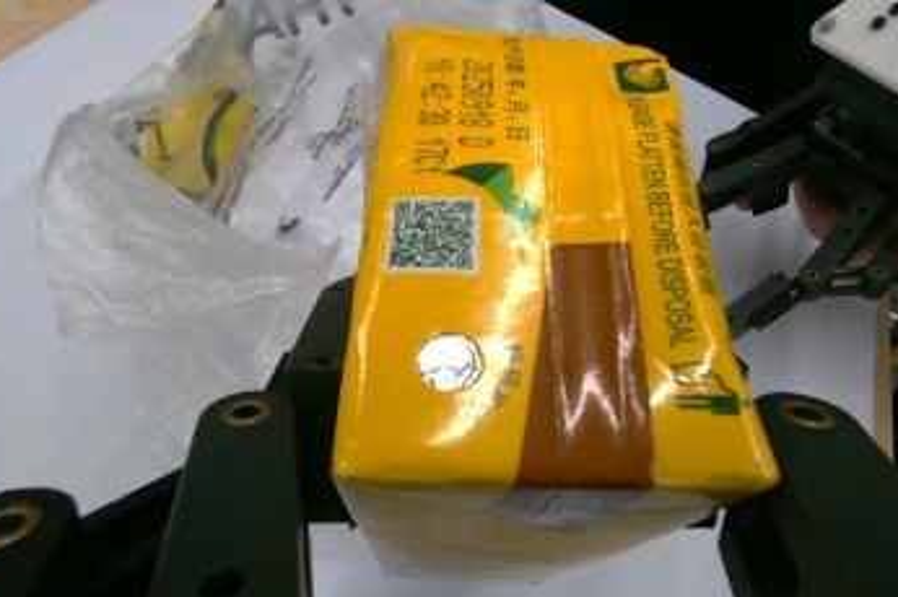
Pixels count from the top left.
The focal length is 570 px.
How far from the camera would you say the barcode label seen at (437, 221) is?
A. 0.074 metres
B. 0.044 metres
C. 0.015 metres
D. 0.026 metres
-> A
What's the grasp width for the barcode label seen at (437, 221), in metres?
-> 0.011 metres
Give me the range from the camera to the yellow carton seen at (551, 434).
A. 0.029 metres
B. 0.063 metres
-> B
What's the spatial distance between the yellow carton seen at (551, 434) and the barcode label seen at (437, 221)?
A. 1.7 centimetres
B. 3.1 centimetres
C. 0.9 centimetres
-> B
